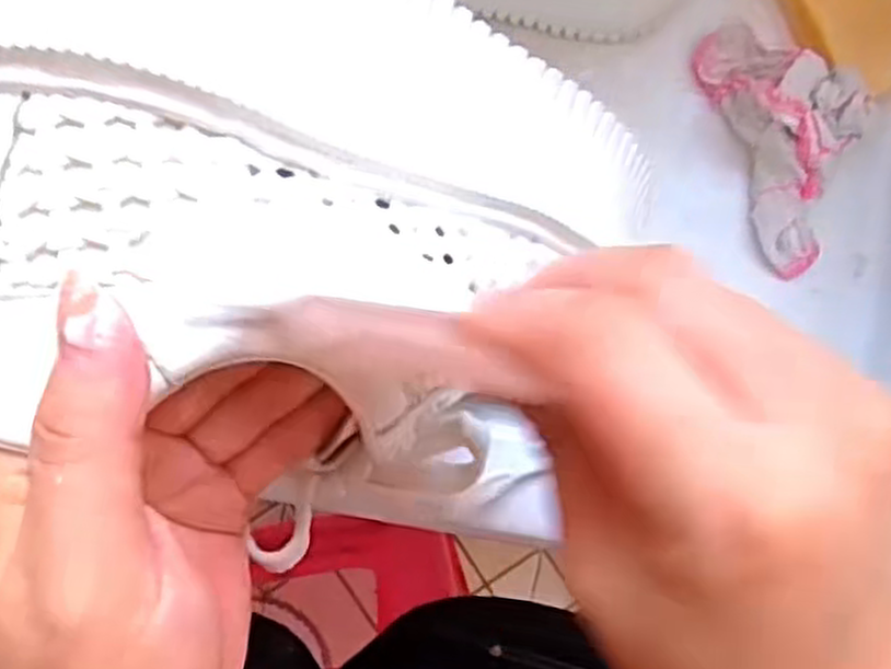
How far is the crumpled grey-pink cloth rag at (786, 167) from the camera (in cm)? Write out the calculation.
Endpoints: (724, 24), (813, 265)
Actual span ≈ 12.6 cm
Span in pixels = √((813 − 724)² + (265 − 24)²) = 257 px
Focal length ≈ 860 px
Depth = focal length × actual span / span in pixels = 860 × 12.6 / 257 = 42.2 cm
